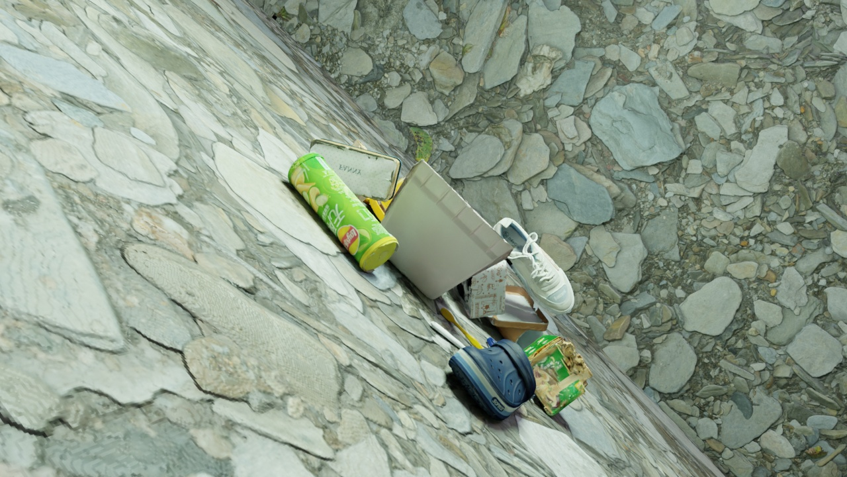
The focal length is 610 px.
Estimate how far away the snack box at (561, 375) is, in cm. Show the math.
Edge pixels: (535, 339), (575, 400)
Real size parallel to the image plane ~ 13.9 cm
Size in the image = sqrt((575 - 535)**2 + (400 - 339)**2) = 73 px
Depth = focal length * real size / size in the image = 610 * 13.9 / 73 = 116.2 cm
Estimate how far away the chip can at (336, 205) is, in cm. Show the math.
Edge pixels: (295, 161), (385, 261)
Real size parallel to the image plane ~ 21.9 cm
Size in the image = sqrt((385 - 295)**2 + (261 - 161)**2) = 135 px
Depth = focal length * real size / size in the image = 610 * 21.9 / 135 = 99.0 cm
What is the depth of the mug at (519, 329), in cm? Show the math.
Edge pixels: (491, 323), (547, 322)
Real size parallel to the image plane ~ 12.7 cm
Size in the image = sqrt((547 - 491)**2 + (323 - 322)**2) = 56 px
Depth = focal length * real size / size in the image = 610 * 12.7 / 56 = 138.3 cm
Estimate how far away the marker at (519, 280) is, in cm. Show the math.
Edge pixels: (504, 259), (532, 295)
Real size parallel to the image plane ~ 10.3 cm
Size in the image = sqrt((532 - 504)**2 + (295 - 259)**2) = 46 px
Depth = focal length * real size / size in the image = 610 * 10.3 / 46 = 136.6 cm
